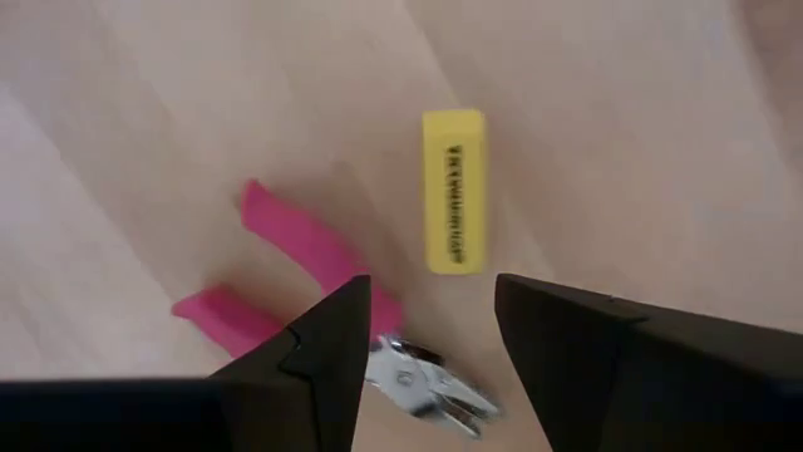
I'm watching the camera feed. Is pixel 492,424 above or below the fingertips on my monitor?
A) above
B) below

B) below

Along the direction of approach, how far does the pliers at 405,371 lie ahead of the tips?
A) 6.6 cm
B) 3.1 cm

B) 3.1 cm

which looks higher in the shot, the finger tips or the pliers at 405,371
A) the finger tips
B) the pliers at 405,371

A) the finger tips

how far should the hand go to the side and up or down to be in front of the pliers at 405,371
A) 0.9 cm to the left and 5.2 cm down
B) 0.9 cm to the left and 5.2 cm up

A) 0.9 cm to the left and 5.2 cm down

